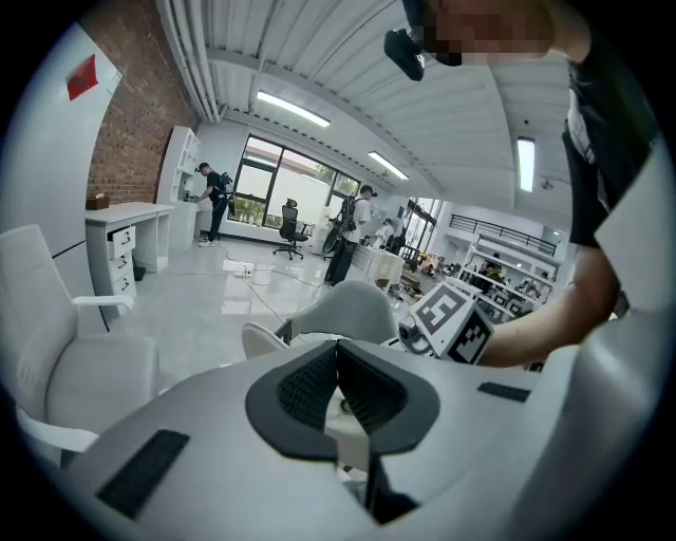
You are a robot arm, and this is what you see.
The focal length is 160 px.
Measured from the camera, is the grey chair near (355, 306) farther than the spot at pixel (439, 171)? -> no
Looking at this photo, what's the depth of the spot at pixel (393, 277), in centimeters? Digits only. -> 272.3
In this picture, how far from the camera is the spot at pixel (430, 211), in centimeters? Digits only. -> 494.0
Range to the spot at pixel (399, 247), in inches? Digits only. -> 194.3
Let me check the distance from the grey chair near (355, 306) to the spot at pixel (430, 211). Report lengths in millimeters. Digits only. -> 5710
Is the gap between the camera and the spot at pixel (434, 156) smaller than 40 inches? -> no
